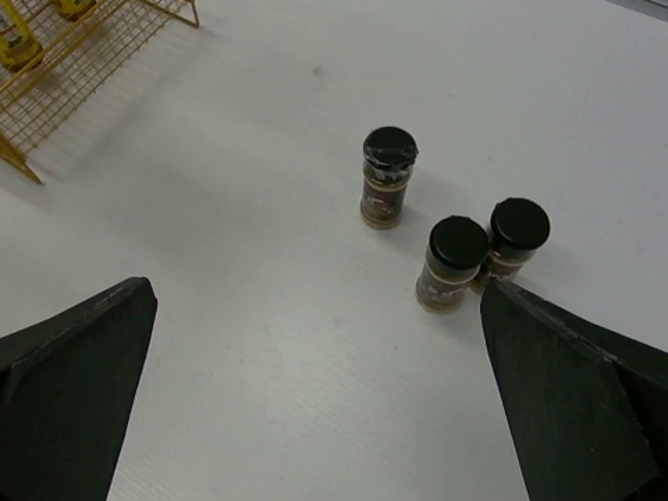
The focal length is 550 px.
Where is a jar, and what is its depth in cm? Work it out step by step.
Pixel: (459, 241)
Opposite edges: (426, 253), (474, 276)
Span in the image = sqrt((474 - 426)^2 + (276 - 253)^2) = 53 px
Real span: about 3.7 cm
Depth = focal length * real span / span in the image = 550 * 3.7 / 53 = 38.4 cm
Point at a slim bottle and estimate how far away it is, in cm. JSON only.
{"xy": [7, 34], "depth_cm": 52.9}
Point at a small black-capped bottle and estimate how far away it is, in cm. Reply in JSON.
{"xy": [521, 224], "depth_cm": 38.0}
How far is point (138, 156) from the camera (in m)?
0.552
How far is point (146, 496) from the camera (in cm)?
40.4
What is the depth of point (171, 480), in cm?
40.9
